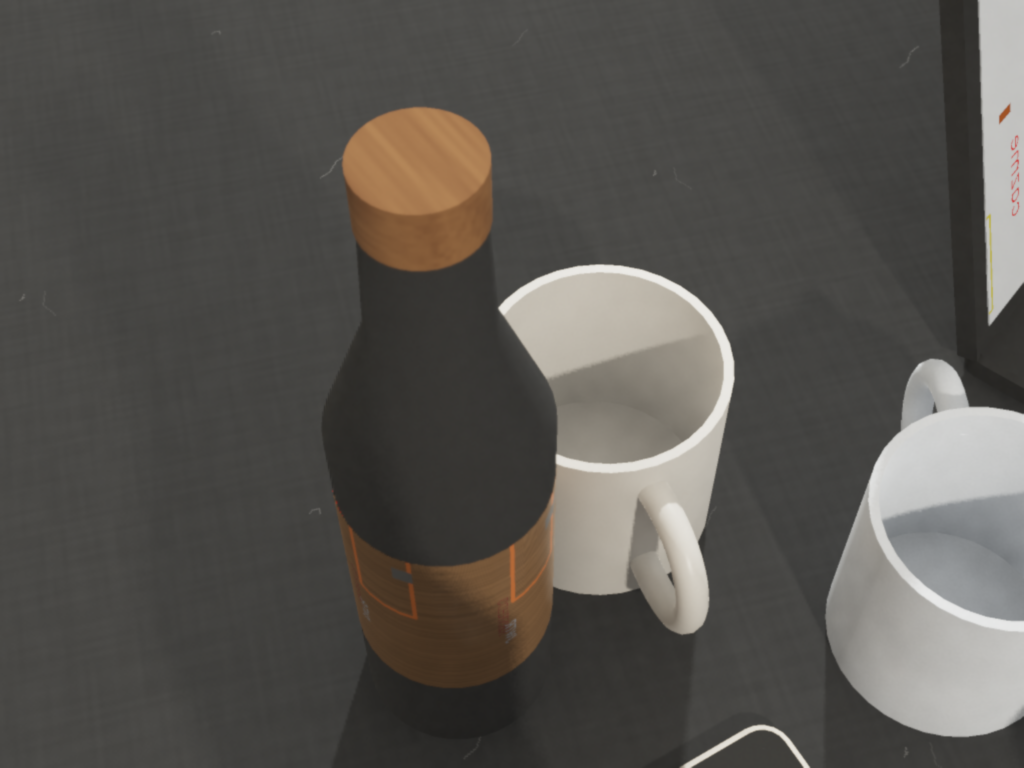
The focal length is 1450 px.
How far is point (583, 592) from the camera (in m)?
0.49
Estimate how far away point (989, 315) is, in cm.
52.9
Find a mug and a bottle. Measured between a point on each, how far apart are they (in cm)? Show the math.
Mug: at (627, 407), depth ≈ 53.2 cm
Bottle: at (440, 439), depth ≈ 33.7 cm
Gap in the image plane ≈ 5.9 cm
Depth gap = 53.2 - 33.7 = 19.5 cm
Distance = √(gap in the image plane² + depth gap²) = √(5.9² + 19.5²) = 20.4 cm
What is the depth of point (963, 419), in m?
0.44
